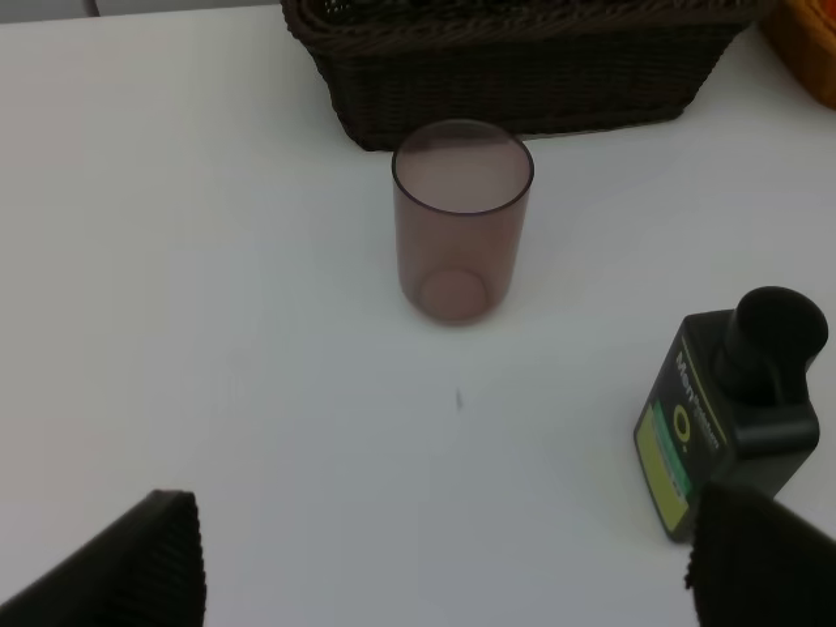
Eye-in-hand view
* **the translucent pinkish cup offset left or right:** Right by 0.5 inches.
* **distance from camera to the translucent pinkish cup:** 13.7 inches.
